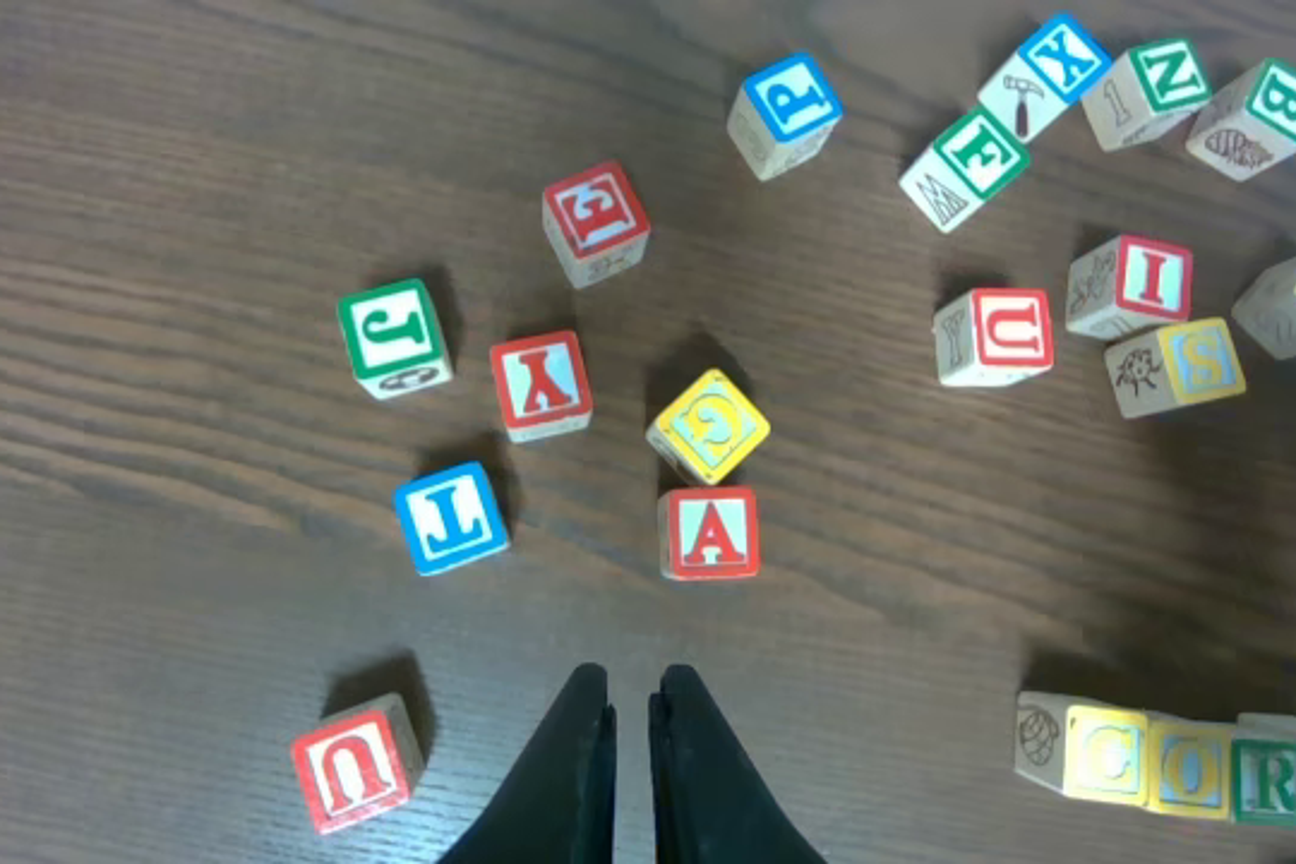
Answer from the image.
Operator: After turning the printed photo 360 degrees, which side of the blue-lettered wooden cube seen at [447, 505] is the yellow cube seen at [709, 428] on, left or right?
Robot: right
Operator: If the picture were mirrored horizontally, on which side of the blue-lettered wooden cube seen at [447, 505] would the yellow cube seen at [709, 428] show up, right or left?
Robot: left
